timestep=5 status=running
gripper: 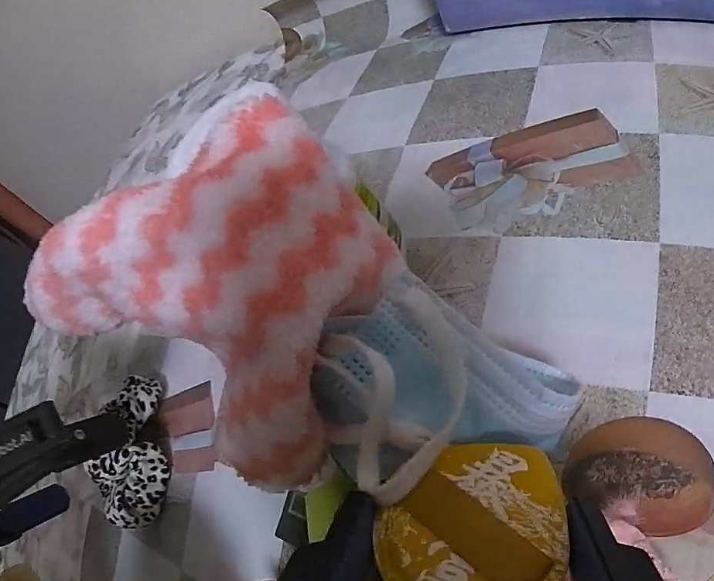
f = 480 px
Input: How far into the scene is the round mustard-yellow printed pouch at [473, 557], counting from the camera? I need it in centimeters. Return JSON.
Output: {"answer_cm": 9.2}
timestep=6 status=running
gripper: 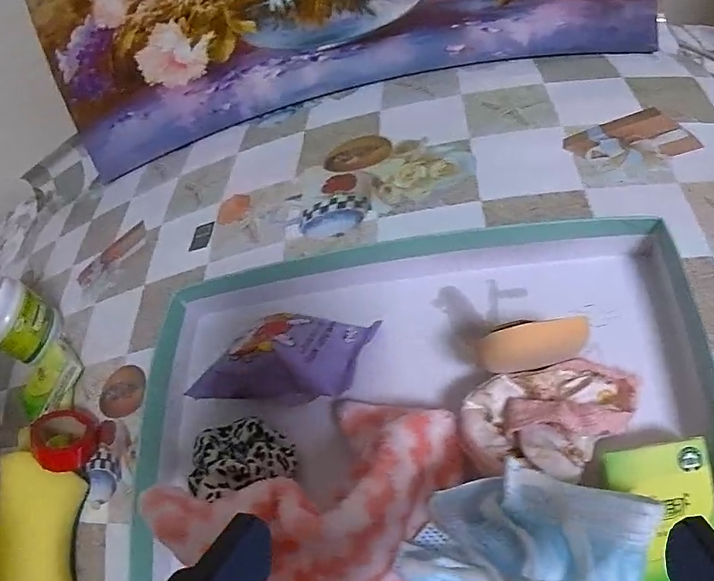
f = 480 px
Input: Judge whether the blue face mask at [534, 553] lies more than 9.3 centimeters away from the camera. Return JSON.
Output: {"answer": true}
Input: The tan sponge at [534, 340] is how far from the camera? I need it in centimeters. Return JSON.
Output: {"answer_cm": 18.0}
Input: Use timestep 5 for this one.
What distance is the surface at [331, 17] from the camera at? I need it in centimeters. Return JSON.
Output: {"answer_cm": 38.0}
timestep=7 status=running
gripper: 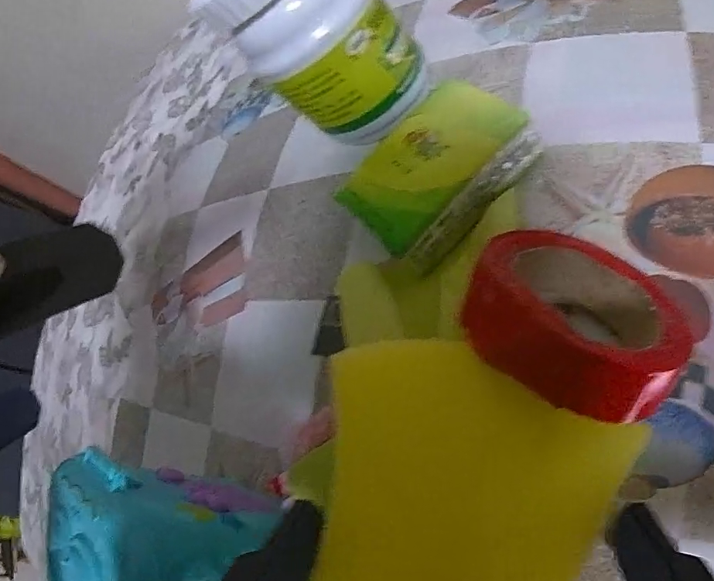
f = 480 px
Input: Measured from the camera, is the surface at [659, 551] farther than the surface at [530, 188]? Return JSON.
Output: {"answer": false}
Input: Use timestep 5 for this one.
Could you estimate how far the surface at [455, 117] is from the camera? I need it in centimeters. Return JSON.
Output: {"answer_cm": 25.1}
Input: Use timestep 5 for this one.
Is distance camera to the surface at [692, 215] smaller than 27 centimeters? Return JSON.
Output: {"answer": true}
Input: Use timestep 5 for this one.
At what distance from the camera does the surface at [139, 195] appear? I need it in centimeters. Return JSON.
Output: {"answer_cm": 11.2}
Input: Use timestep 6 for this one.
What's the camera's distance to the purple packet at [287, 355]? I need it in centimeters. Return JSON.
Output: {"answer_cm": 22.1}
